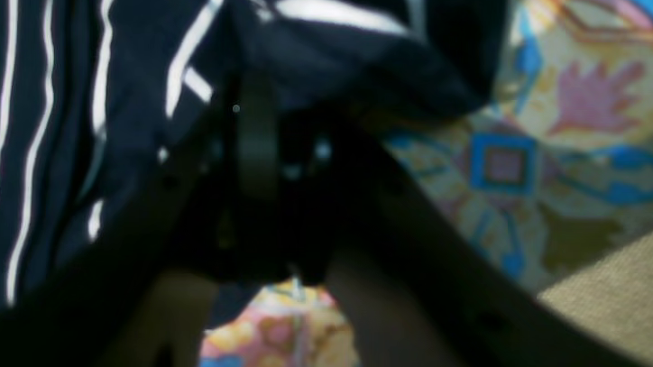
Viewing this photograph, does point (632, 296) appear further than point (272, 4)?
Yes

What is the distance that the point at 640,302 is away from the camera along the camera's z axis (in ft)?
2.68

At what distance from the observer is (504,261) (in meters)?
0.12

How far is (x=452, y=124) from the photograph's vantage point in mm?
113

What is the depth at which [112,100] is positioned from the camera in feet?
0.44

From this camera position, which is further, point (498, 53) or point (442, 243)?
point (498, 53)

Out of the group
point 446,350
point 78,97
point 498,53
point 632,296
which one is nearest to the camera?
point 446,350

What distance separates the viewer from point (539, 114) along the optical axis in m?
0.11

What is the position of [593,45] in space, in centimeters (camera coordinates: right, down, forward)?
(5.3, -2.8, 10.3)

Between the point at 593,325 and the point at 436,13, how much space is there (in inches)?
34.83

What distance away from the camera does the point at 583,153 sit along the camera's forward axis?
10.8 centimetres

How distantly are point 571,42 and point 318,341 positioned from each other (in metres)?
0.10

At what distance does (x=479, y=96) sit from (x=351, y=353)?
0.245 ft

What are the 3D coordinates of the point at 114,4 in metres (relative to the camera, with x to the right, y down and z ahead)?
(-0.057, -0.048, 0.124)

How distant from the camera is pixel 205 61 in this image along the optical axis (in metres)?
0.12

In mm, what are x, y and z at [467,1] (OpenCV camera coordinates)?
(27, -36, 97)

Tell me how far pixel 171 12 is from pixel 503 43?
78mm

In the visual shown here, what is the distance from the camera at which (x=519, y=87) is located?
0.355 ft

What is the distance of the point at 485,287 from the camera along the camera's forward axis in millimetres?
66

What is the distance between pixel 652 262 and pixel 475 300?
876mm

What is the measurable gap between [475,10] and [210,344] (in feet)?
0.38

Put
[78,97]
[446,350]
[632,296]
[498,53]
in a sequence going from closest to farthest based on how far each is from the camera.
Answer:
1. [446,350]
2. [498,53]
3. [78,97]
4. [632,296]

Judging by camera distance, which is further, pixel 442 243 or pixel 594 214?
pixel 594 214
